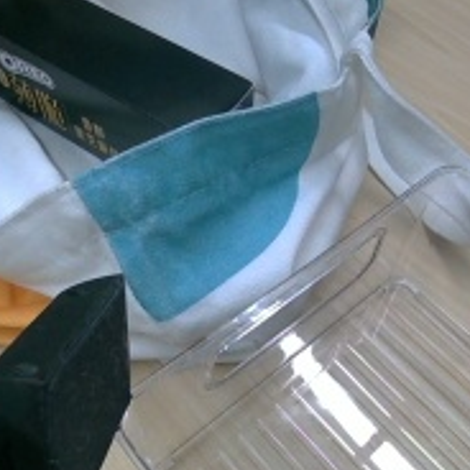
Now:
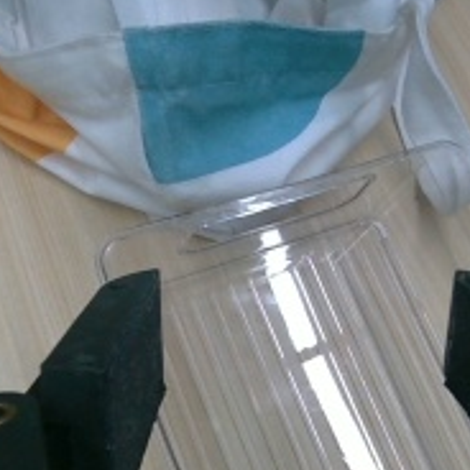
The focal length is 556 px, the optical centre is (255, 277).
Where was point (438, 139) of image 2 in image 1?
[433, 168]
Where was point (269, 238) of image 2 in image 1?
[297, 339]
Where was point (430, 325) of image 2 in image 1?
out of view
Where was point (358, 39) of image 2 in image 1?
[313, 102]
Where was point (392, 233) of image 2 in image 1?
[421, 286]
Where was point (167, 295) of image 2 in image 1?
[210, 440]
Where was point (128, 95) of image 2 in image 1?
[98, 242]
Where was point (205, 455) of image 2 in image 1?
out of view
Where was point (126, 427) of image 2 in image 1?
on the gripper
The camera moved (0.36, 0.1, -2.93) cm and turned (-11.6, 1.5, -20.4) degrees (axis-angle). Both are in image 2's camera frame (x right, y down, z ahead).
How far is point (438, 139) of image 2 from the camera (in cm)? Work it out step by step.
Same point in image 1: (433, 168)
Lens distortion: small
Corrected for the turn = (433, 168) rotated by (11.6, -1.5, 20.4) degrees = (474, 120)
Parallax in x = 474 - 438 = 36 px
Pixels from centre = 474 - 255 = 219 px
Depth = (focal length * move right - pixels from centre * move ahead) / parallax = (556 * 0.36 - 219 * (-2.93)) / 36 = (200.16 - (-641.67)) / 36 = 841.83 / 36 = 23.4 cm
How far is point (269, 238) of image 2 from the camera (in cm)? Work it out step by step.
Same point in image 1: (297, 339)
Lens distortion: small
Corrected for the turn = (297, 339) rotated by (11.6, -1.5, 20.4) degrees = (278, 237)
Parallax in x = 278 - 269 = 9 px, too small to triangulate
Depth by eye: about 28.2 cm
